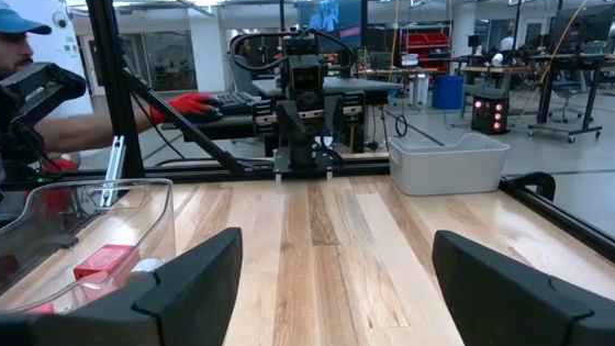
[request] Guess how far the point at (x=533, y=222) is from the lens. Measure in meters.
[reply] 0.530
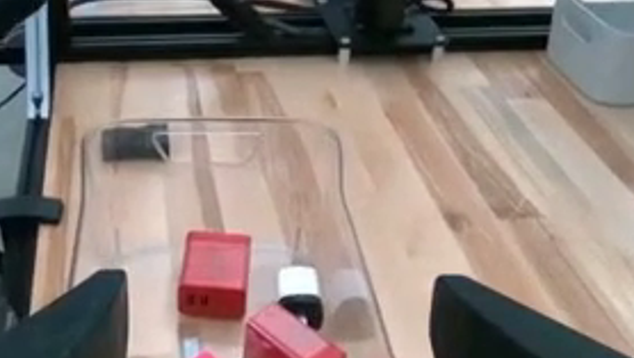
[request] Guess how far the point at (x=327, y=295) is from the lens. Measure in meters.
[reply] 0.516
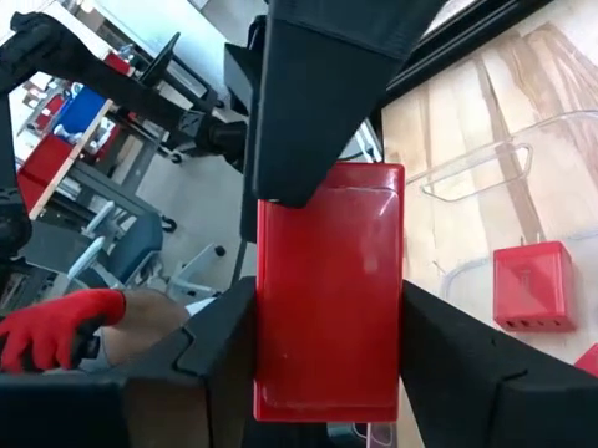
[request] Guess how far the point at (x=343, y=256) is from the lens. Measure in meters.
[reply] 0.096
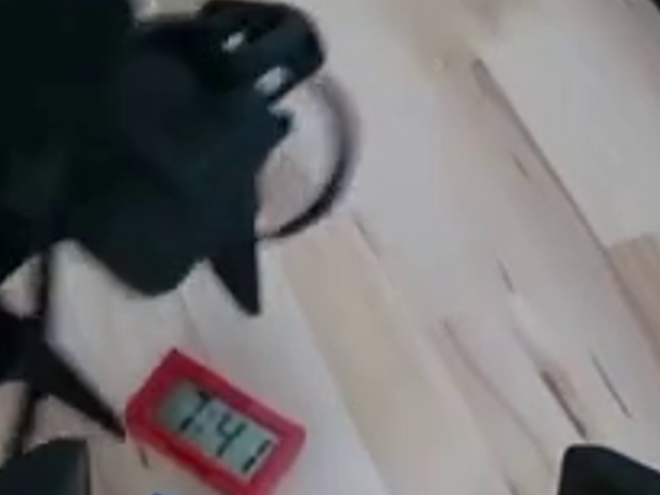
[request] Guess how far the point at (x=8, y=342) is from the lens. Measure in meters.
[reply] 0.292
